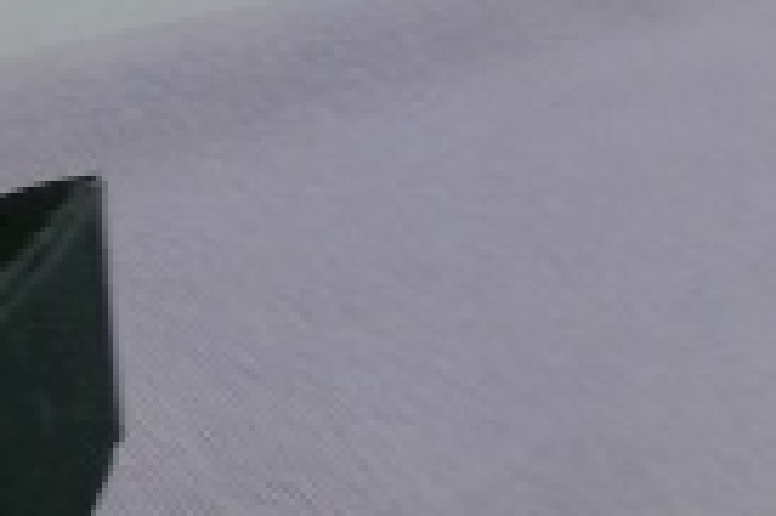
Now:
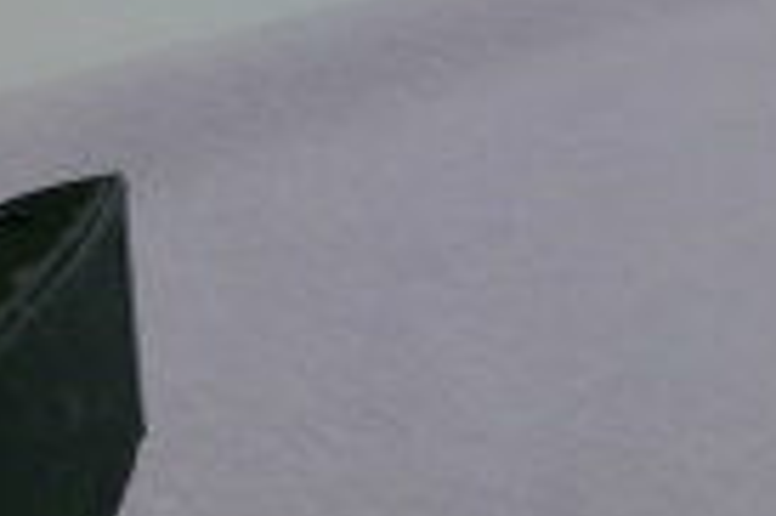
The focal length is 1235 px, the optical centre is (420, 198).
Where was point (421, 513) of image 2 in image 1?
out of view
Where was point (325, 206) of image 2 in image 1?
[231, 234]
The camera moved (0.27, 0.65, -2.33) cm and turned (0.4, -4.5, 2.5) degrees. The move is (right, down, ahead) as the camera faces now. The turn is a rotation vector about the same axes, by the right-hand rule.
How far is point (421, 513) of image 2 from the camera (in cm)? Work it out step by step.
Same point in image 1: out of view, so can't triangulate
Depth by eye ≈ 18.1 cm
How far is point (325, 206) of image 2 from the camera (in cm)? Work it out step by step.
Same point in image 1: (231, 234)
Lens distortion: small
Corrected for the turn = (231, 234) rotated by (-0.4, 4.5, -2.5) degrees = (331, 248)
Shift in y = 248 − 206 = 42 px
Pixels from centre = 248 − 198 = 50 px
Depth = (focal length × move down − pixels from centre × move ahead) ÷ shift = (1235 × 0.65 − 50 × (-2.33)) ÷ 42 = (802.75 − (-116.5)) ÷ 42 = 919.25 ÷ 42 = 21.9 cm
